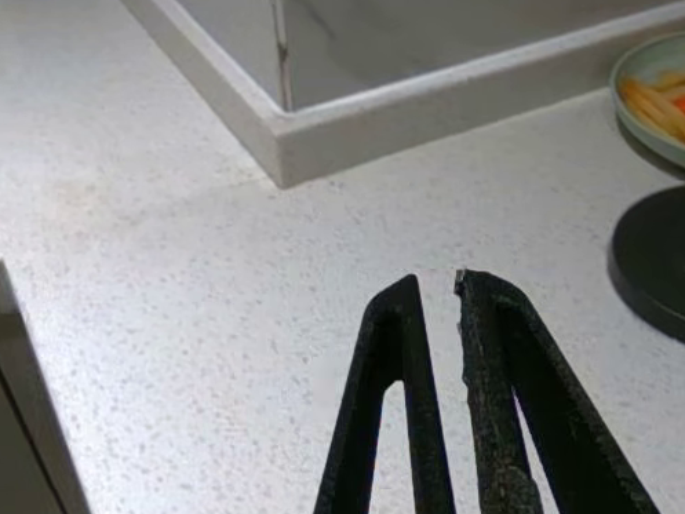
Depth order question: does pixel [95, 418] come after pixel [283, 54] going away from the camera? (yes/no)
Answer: no
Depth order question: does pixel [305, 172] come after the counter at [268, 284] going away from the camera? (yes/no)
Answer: yes
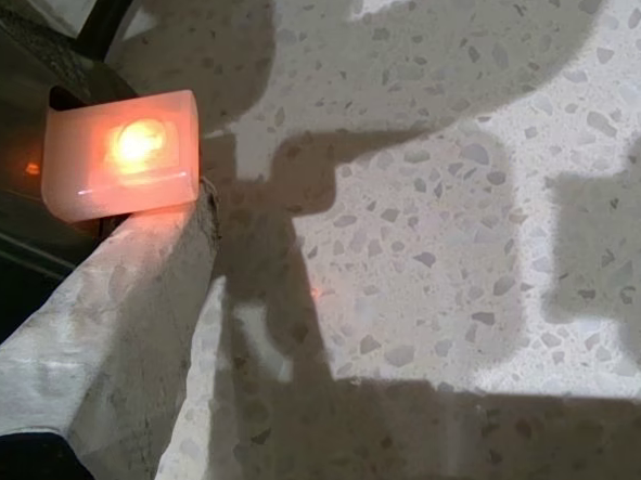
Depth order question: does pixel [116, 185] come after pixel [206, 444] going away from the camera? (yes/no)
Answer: no
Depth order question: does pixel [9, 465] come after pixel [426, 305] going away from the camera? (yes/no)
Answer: no
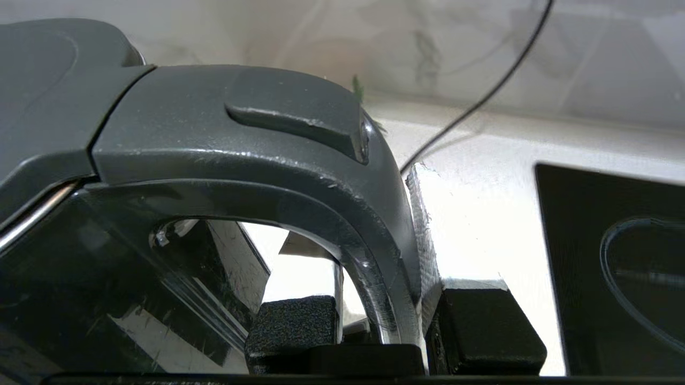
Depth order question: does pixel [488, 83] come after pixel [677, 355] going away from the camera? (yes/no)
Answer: yes
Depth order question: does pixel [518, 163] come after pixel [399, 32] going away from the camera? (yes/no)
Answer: yes
